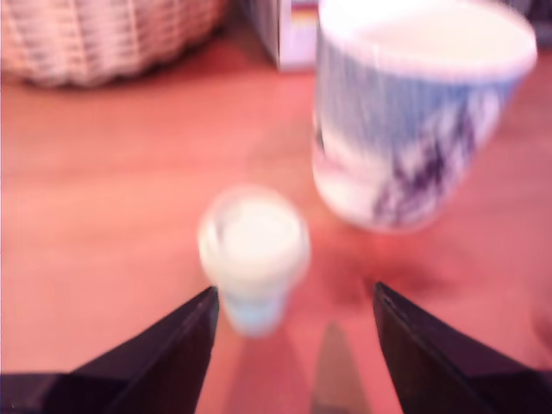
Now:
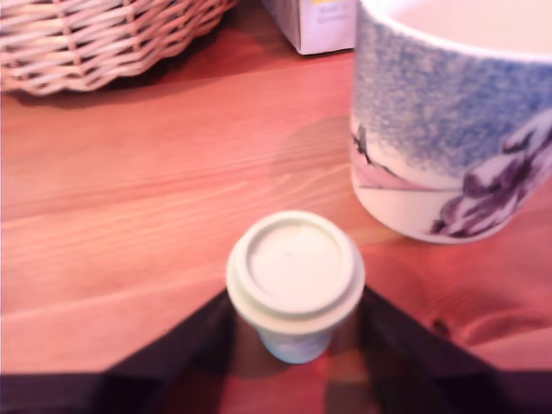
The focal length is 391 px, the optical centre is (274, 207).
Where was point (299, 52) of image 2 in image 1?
[280, 67]
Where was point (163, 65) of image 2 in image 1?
[158, 70]
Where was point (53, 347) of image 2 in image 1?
[47, 289]
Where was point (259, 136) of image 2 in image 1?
[239, 134]
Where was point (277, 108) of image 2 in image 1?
[256, 112]
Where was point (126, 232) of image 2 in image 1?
[116, 203]
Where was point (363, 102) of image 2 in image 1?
[321, 101]
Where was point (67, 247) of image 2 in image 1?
[63, 213]
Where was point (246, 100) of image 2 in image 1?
[230, 104]
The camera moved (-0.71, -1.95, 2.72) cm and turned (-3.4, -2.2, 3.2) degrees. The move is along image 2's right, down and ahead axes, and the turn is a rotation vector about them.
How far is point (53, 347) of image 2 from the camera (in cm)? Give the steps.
Match in image 1: (47, 289)
Lens distortion: small
Corrected for the turn = (47, 289) rotated by (3.4, 2.2, -3.2) degrees = (73, 275)
Parallax in y = 275 - 347 = -72 px
Pixels from centre = 275 - 207 = 68 px
Depth = (focal length × move down - pixels from centre × move ahead) / parallax = (391 × (-1.95) - 68 × 2.72) / (-72) = (-762.45 - 184.96) / (-72) = -947.41 / (-72) = 13.2 cm
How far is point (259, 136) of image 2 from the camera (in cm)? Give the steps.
Match in image 1: (239, 134)
Lens distortion: small
Corrected for the turn = (239, 134) rotated by (3.4, 2.2, -3.2) degrees = (249, 112)
Parallax in y = 112 - 136 = -24 px
Pixels from centre = 112 - 207 = -95 px
Depth = (focal length × move down - pixels from centre × move ahead) / parallax = (391 × (-1.95) - (-95) × 2.72) / (-24) = (-762.45 - (-258.4)) / (-24) = -504.05 / (-24) = 21.0 cm
